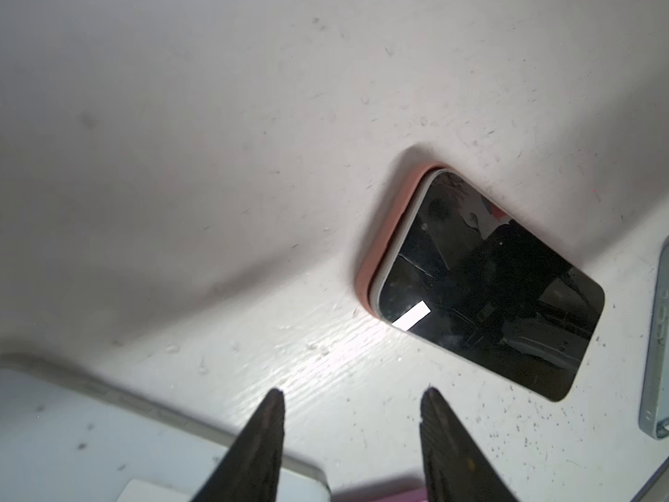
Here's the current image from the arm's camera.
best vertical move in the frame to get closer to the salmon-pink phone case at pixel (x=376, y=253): up
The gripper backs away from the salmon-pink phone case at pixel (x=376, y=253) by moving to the left.
